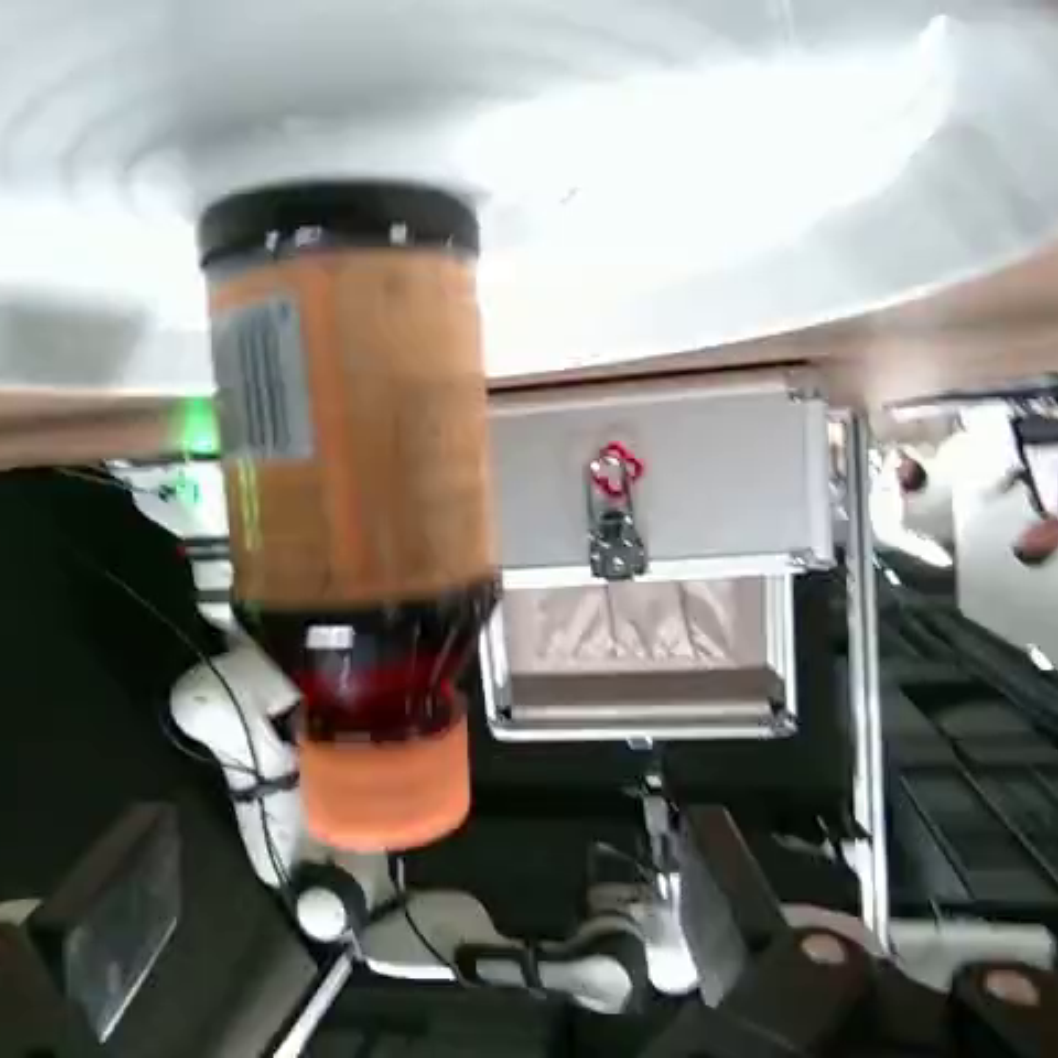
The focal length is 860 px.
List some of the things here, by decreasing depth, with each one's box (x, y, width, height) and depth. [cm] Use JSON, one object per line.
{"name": "silver metal plate", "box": [492, 375, 341, 214], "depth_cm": 49.8}
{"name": "brown bottle", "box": [201, 183, 297, 668], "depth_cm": 12.1}

